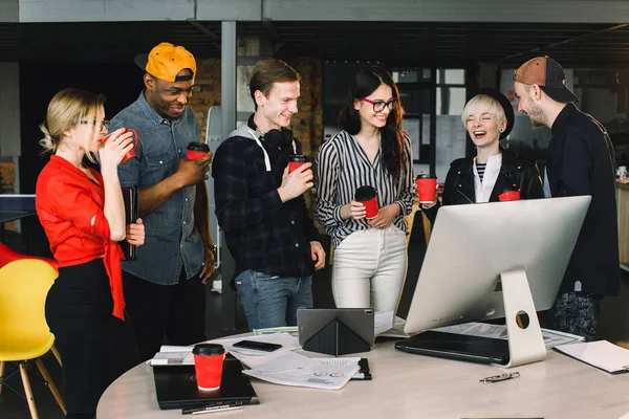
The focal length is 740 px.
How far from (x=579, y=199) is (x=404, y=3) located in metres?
4.00

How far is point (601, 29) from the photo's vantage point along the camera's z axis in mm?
7504

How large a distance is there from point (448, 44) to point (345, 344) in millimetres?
7739

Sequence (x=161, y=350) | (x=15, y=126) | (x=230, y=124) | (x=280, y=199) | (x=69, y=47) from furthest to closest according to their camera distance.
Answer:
(x=15, y=126), (x=69, y=47), (x=230, y=124), (x=280, y=199), (x=161, y=350)

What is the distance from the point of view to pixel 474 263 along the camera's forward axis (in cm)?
211

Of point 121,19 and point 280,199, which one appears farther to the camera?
point 121,19

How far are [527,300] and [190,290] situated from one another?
1.40m

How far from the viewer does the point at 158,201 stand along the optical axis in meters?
2.82

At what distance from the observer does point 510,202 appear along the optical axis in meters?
2.06

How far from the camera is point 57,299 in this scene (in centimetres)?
251

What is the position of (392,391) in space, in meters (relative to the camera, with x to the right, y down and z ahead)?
(0.21, 0.49, 1.99)

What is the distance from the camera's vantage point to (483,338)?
242 centimetres

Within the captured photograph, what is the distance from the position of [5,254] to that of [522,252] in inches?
123

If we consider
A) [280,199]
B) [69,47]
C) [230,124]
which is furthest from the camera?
[69,47]

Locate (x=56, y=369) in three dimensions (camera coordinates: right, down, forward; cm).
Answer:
(-165, 102, 474)

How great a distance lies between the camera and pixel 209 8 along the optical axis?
5625mm

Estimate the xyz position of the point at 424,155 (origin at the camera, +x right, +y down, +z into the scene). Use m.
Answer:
(1.73, -0.85, 11.73)

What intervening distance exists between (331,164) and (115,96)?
1063 cm

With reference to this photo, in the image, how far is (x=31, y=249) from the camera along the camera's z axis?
8.10 metres

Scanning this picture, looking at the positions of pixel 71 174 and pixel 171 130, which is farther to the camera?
pixel 171 130

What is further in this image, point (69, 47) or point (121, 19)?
point (69, 47)

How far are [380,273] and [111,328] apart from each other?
3.79 ft

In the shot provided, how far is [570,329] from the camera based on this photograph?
285 centimetres
